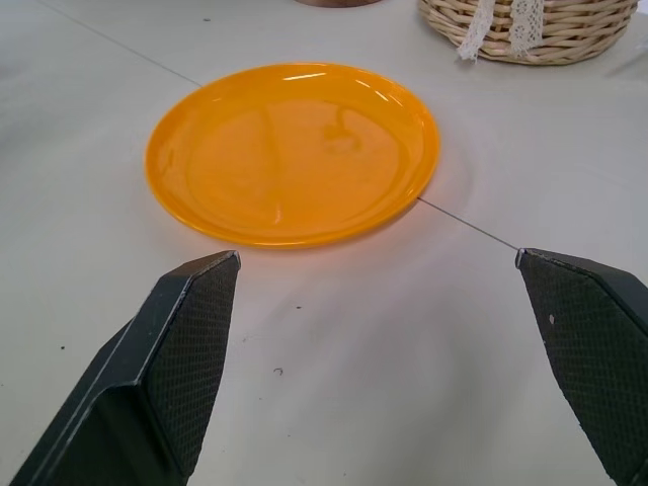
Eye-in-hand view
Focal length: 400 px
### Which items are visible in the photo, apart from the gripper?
A plate, a wicker basket and part of a brownish object on a white surface.

### What's the distance to the plate seen at <294, 146> from the camera position in mm? Just the number.
292

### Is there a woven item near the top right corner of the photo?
Yes, there is.

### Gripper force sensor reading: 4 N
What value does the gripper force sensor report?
4 N.

### How far is pixel <611, 328> from where the picture was taken in mm? Just the number.
69

### How far off is pixel <420, 190> from whoever took this picture in mm? Just the number.
243

### Pixel <297, 133> vs pixel <384, 369>, which is nearer the lens?
pixel <384, 369>

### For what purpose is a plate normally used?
Serving or holding food.

